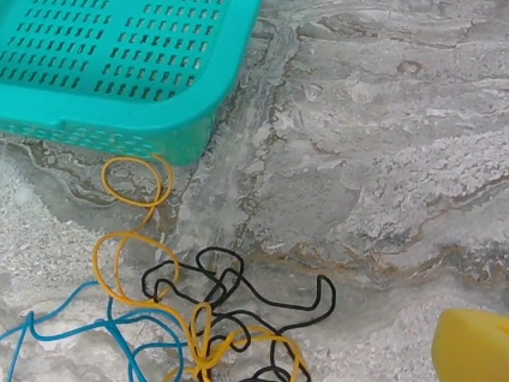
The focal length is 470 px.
How far sideways must you move the gripper to be aligned with the teal basket at (72, 7)? Use centimeters. Just the number. Count right as positive.
Answer: -9.9
Forward distance along the tool axis, fingertips to the teal basket at (72, 7)? Use centimeters. Just the number.
Answer: 31.5
